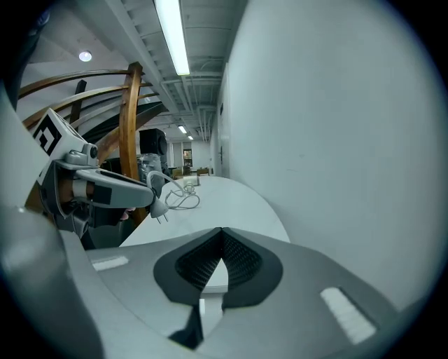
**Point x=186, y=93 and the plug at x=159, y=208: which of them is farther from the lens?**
It's point x=186, y=93.

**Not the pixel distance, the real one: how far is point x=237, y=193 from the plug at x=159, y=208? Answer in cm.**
47.8 centimetres

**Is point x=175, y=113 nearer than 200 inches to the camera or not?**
Yes.

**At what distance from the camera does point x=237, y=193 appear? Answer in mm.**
581 millimetres from the camera.

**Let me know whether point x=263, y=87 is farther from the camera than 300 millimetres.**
Yes.

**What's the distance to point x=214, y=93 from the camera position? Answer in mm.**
That's 1856 millimetres.

